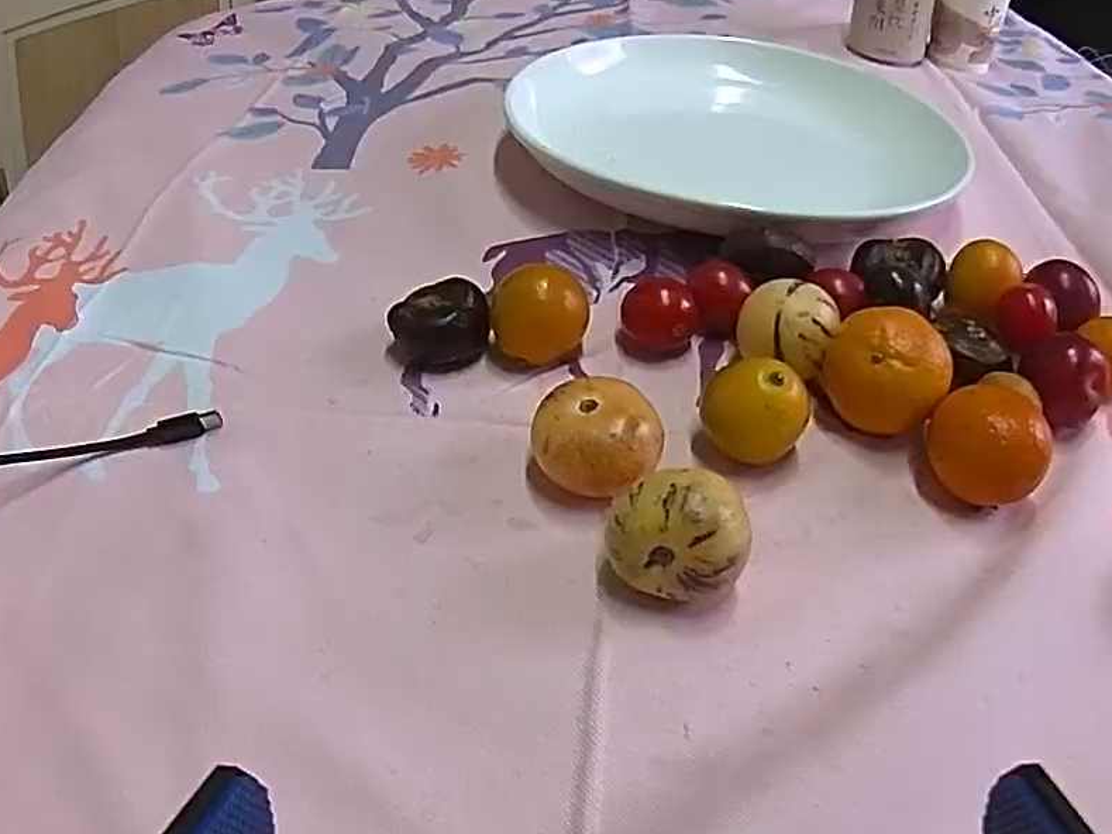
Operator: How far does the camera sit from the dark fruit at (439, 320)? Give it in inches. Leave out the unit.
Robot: 12.6
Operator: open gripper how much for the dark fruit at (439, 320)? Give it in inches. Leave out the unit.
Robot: 1.5
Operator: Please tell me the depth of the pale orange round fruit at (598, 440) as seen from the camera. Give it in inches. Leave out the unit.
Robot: 10.7
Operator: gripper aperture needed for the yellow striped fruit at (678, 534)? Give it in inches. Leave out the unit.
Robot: 1.6
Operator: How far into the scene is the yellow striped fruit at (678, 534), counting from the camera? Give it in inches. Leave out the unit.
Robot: 9.5
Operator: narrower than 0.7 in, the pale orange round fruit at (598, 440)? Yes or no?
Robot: no
